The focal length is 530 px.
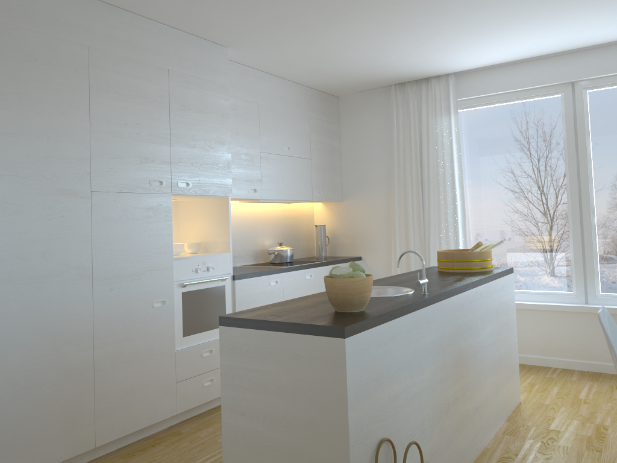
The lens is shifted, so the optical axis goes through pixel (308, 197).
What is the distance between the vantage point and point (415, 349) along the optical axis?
2341mm

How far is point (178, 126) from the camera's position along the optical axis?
367cm

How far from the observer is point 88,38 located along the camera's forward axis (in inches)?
123

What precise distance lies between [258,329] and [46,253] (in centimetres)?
144

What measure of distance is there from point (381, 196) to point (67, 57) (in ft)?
11.2

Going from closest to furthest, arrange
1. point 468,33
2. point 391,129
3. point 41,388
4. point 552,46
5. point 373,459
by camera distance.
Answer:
point 373,459 → point 41,388 → point 468,33 → point 552,46 → point 391,129

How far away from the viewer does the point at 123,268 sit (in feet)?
10.6

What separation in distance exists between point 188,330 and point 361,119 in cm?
305

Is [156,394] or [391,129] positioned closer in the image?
[156,394]

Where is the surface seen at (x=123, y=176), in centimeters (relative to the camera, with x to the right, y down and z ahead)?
(-113, -13, 327)

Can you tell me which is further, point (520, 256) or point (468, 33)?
point (520, 256)

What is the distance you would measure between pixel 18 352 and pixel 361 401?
182 centimetres

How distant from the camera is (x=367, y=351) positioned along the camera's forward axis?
198 centimetres

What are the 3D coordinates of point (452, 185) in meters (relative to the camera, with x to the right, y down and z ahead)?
(1.38, -0.11, 5.11)

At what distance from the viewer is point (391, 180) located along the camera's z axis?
5447mm

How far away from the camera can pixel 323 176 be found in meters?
5.54

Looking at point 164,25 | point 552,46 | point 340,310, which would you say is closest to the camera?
point 340,310

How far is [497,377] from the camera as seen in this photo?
336cm

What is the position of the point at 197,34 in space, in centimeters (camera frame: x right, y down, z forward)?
(-80, -117, 383)

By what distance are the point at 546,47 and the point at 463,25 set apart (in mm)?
1050

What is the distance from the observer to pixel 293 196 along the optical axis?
5.08 m

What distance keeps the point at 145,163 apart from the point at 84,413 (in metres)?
1.50

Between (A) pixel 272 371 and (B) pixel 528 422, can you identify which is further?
(B) pixel 528 422
